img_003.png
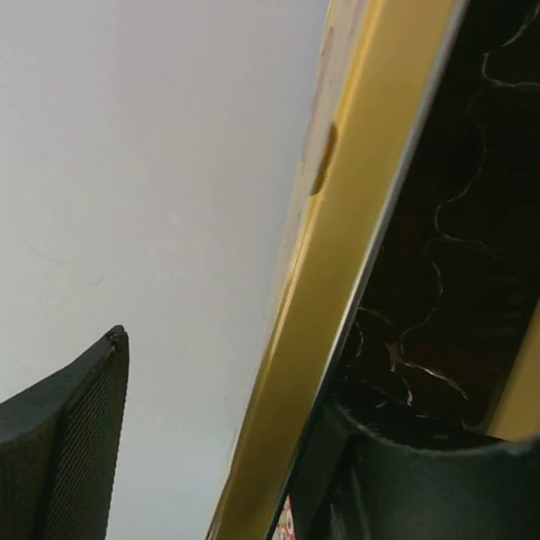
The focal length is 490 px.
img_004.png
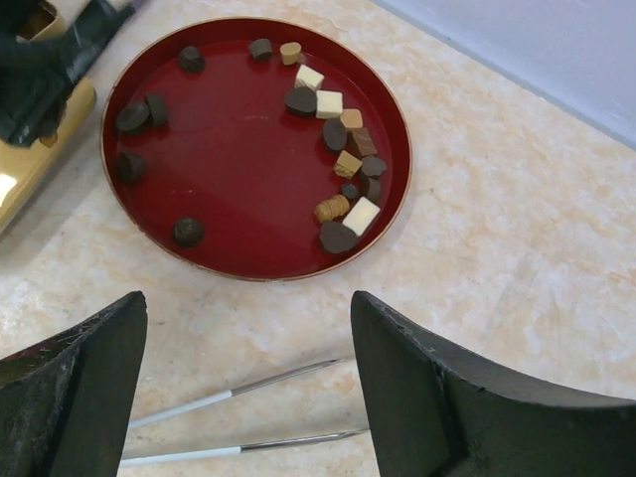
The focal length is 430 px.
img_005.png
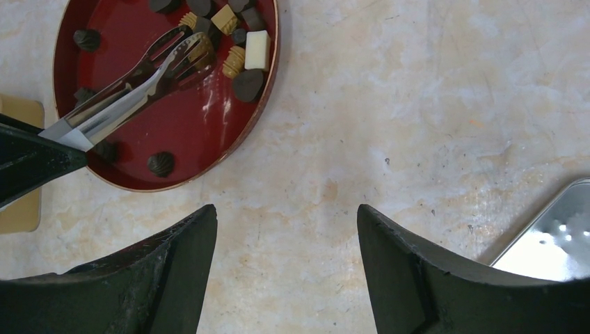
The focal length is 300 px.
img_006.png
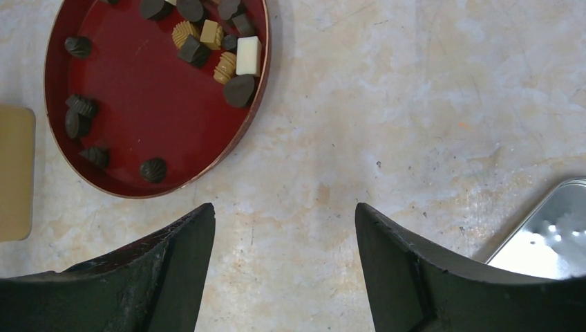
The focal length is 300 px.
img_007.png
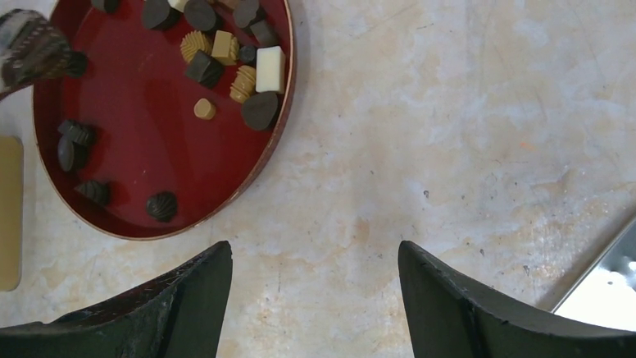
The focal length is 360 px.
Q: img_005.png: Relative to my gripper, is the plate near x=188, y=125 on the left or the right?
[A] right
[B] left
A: [B] left
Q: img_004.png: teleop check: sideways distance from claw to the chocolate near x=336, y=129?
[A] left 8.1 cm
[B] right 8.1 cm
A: [B] right 8.1 cm
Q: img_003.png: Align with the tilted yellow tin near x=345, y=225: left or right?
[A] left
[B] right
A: [B] right
